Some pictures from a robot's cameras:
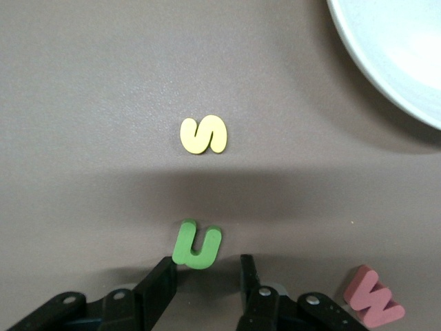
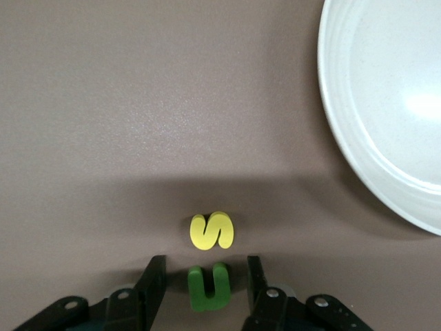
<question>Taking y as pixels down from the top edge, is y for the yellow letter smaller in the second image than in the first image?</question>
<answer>no</answer>
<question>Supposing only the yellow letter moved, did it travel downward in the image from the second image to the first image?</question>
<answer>no</answer>
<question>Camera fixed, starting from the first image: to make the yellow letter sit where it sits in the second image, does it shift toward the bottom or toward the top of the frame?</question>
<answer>toward the bottom</answer>
